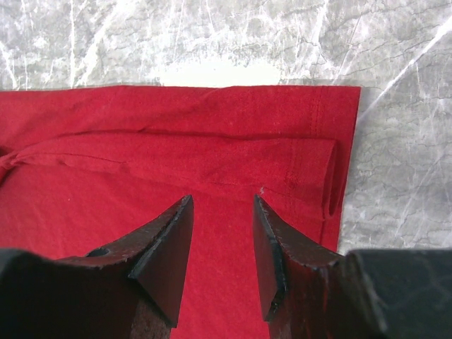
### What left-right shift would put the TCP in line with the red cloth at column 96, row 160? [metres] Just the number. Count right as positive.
-0.120

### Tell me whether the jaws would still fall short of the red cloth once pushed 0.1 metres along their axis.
No

